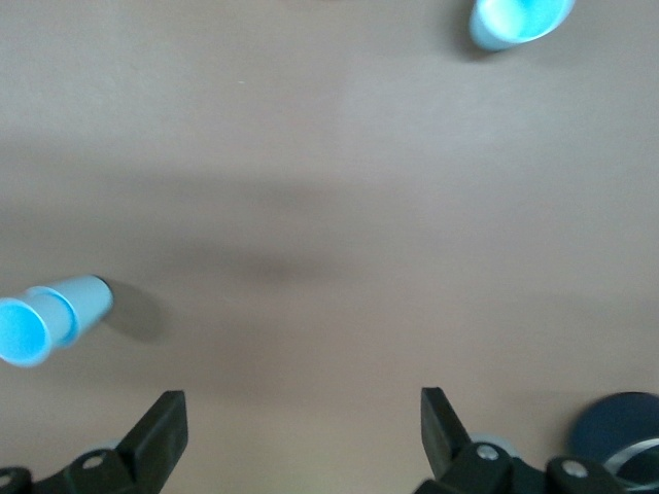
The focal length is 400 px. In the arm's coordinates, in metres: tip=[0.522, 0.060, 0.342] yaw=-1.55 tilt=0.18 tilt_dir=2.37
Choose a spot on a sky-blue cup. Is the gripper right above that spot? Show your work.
Sky-blue cup: at (44, 319)
Where the gripper would land: (356, 229)
Gap right in the picture ≈ -0.338 m
Gap up in the picture ≈ -0.082 m
Picture right, in the arm's axes = (cos(yaw), sin(yaw)) = (cos(-1.55), sin(-1.55)) = (0.021, -1.000)
Picture up, in the arm's axes = (-sin(yaw), cos(yaw)) = (1.000, 0.021)
Move = gap right × picture right + gap up × picture up = -0.338 × (0.021, -1.000) + (-0.082) × (1.000, 0.021) = (-0.089, 0.336) m
New position = tip + move = (0.522, 0.060) + (-0.089, 0.336) = (0.433, 0.396) m
Length of the move = √((-0.089)² + 0.336²) = 0.348 m
Lined up (within 0.02 m)? 0.348 ≥ 0.02, so no
